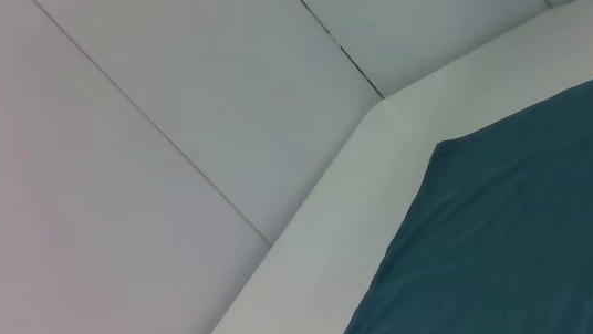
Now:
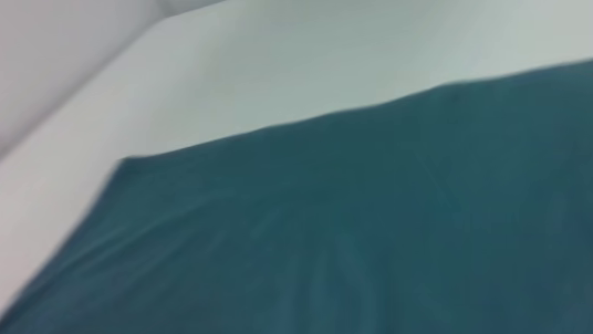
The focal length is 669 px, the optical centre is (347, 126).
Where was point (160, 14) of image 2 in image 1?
[376, 98]
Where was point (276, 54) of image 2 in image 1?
[499, 107]
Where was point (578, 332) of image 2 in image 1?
out of view
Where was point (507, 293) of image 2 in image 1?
out of view
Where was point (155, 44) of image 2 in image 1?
[378, 125]
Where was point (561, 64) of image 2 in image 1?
out of view
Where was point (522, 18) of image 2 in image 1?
out of view
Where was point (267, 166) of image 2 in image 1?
[522, 211]
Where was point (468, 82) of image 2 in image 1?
out of view
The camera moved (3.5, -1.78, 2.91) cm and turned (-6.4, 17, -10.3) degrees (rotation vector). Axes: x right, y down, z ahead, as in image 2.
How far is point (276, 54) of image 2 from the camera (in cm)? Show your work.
Match in image 1: (499, 107)
Lens distortion: small
With the camera's turn undone = (499, 107) rotated by (6.4, -17, 10.3) degrees = (307, 42)
Shift in x = 307 − 276 = 31 px
Pixels from centre = 307 − 347 = -40 px
Depth = (focal length × move right − pixels from centre × move ahead) ÷ shift = (669 × 3.5 − (-40) × 2.91) ÷ 31 = (2341.5 − (-116.4)) ÷ 31 = 2457.9 ÷ 31 = 79.3 cm
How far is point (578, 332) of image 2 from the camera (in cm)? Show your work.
Match in image 1: out of view, so can't triangulate
Estimated depth ≈ 32.5 cm
